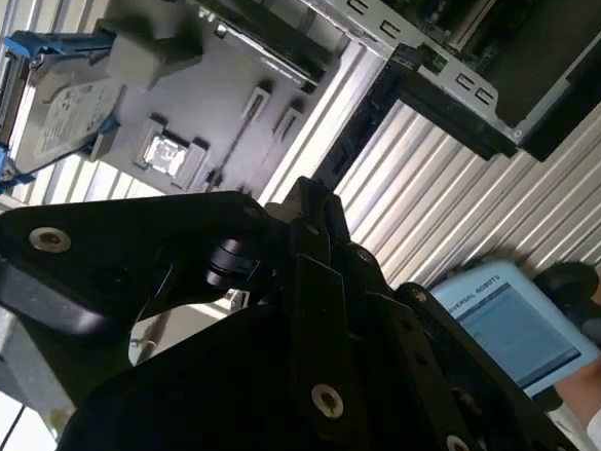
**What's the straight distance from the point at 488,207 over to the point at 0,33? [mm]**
526 millimeters

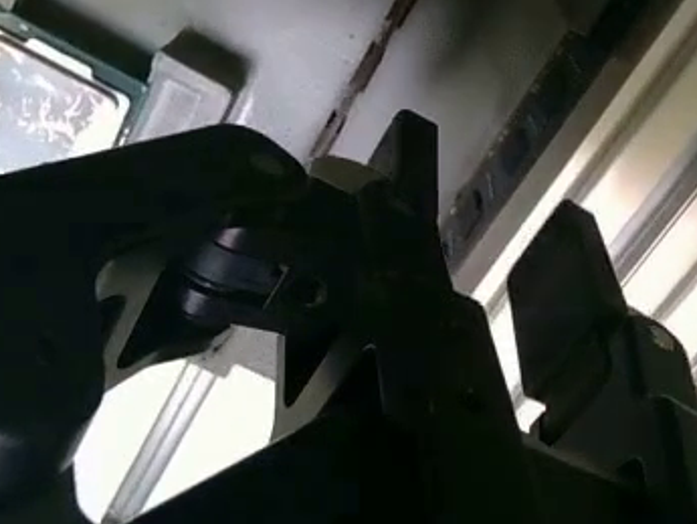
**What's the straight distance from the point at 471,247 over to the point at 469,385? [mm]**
105 millimeters

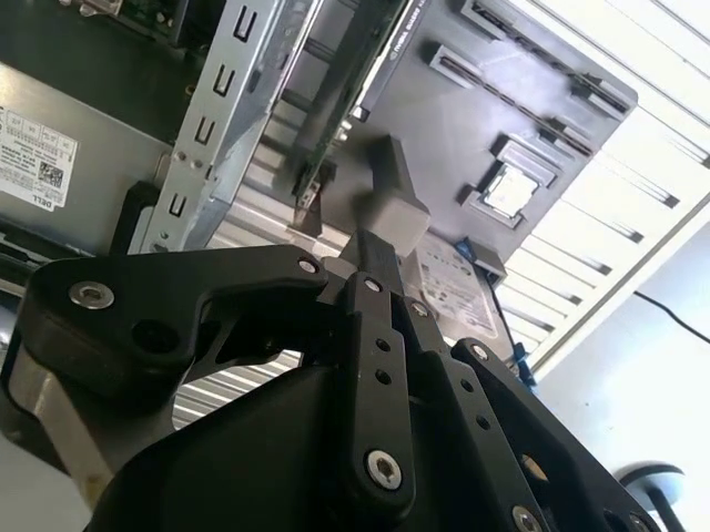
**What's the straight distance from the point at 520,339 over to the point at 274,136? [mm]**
318 millimeters

